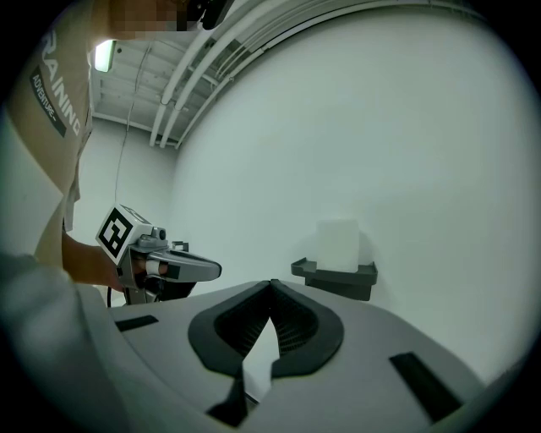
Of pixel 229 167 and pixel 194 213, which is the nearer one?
pixel 229 167

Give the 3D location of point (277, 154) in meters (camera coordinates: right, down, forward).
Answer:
(0.023, -0.220, 0.436)

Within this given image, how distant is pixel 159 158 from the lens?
157.3cm

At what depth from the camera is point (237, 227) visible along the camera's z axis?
525mm

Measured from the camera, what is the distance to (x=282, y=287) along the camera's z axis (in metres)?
0.09

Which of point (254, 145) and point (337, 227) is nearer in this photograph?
point (337, 227)

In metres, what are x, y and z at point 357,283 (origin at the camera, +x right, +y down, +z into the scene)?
(0.147, 0.116, 0.177)

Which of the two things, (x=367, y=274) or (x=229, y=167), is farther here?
(x=229, y=167)

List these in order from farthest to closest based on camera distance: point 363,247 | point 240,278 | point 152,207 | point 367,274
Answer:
point 152,207 > point 240,278 > point 363,247 > point 367,274

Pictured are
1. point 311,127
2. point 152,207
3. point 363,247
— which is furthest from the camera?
point 152,207

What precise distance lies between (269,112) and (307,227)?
539mm

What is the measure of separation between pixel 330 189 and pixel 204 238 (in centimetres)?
71.5

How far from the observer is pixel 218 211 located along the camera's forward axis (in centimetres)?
64.0

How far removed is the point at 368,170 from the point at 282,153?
0.915ft

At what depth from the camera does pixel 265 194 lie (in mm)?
452

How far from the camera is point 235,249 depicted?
52.3cm

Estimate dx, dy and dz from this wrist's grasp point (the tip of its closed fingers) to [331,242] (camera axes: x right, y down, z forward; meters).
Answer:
(0.124, -0.001, 0.124)

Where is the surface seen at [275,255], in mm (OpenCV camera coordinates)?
(13, 130, 399)

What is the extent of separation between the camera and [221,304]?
62 mm

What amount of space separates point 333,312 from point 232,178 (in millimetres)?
631

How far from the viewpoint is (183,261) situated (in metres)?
0.15

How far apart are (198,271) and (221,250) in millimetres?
459

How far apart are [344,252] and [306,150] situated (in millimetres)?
311

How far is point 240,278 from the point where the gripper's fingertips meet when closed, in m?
0.45

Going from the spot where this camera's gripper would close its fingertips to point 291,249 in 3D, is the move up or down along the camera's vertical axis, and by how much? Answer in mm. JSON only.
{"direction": "down", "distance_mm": 47}

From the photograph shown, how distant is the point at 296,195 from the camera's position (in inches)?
14.82

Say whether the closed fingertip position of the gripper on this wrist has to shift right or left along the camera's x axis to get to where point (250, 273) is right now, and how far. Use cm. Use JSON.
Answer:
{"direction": "left", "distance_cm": 7.1}
